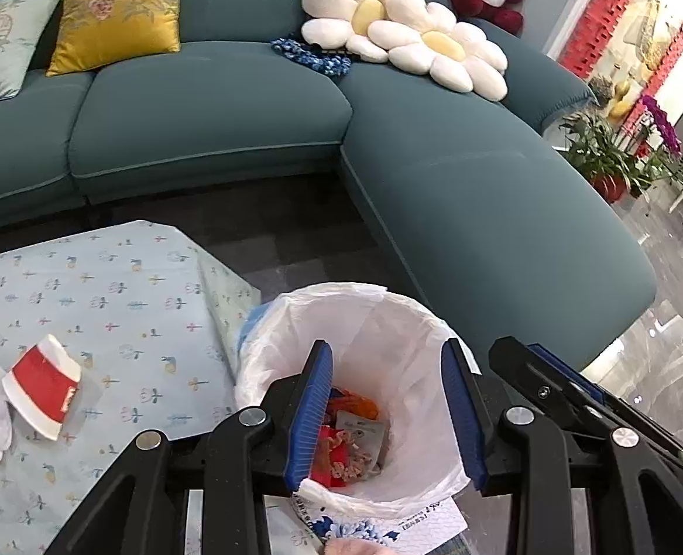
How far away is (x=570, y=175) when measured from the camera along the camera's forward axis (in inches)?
35.08

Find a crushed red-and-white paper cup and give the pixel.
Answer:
[42,389]

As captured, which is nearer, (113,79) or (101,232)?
(101,232)

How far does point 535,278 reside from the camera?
0.58 m

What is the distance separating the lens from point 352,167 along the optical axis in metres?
0.84

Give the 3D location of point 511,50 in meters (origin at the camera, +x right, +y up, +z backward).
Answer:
(0.669, 0.923, -1.132)

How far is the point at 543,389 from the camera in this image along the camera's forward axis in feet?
0.40

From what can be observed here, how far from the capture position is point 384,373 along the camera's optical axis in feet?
1.61

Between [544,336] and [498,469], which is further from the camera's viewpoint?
[544,336]

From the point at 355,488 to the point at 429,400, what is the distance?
17.4cm

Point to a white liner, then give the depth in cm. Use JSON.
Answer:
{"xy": [361, 301], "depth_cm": 42.1}

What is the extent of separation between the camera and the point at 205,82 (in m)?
0.74

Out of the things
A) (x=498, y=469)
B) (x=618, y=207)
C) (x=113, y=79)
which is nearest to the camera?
(x=498, y=469)

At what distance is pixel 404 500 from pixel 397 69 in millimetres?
1150

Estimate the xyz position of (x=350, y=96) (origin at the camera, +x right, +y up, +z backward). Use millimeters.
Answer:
(14, 484, -885)

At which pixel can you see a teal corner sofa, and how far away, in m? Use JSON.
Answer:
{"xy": [209, 132], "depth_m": 0.715}

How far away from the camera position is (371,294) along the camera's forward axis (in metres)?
0.42

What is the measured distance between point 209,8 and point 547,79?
1.26 m

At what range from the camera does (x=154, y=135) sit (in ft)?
2.17

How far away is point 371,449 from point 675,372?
182.2 centimetres

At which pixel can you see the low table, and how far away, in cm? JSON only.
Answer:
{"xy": [92, 295], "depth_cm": 35.2}
